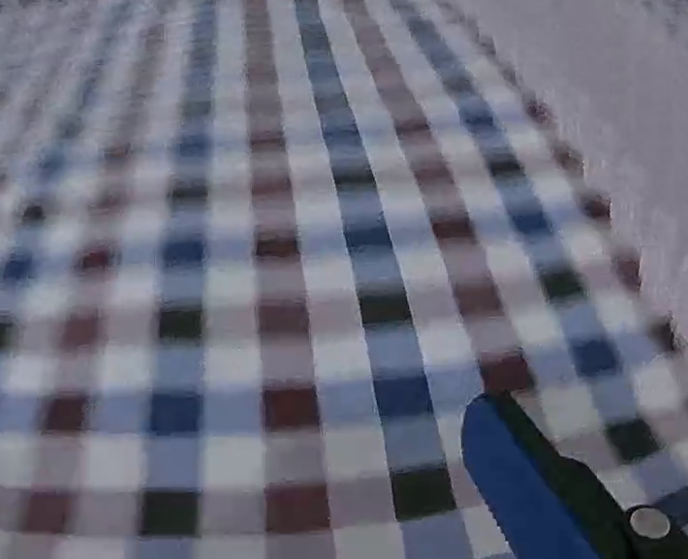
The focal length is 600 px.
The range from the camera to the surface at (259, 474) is 228 millimeters.
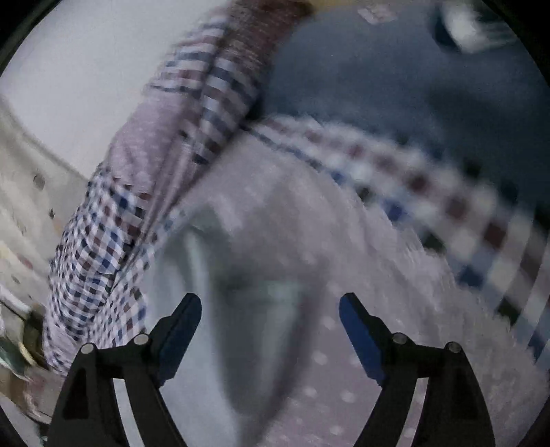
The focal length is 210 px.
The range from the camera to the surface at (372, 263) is 169 millimeters.
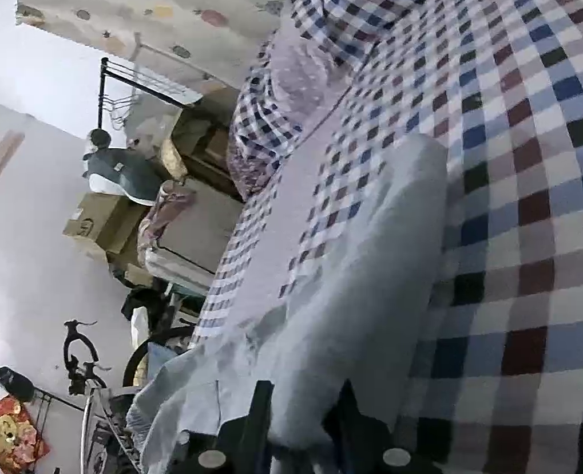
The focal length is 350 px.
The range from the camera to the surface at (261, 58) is 1101 millimeters.
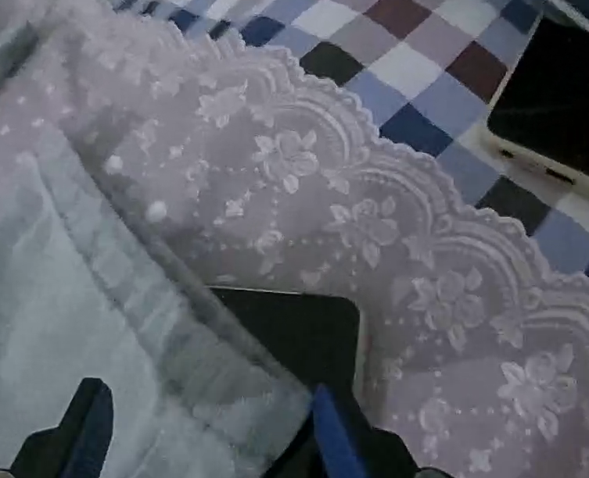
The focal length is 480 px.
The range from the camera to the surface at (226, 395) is 144 millimeters.
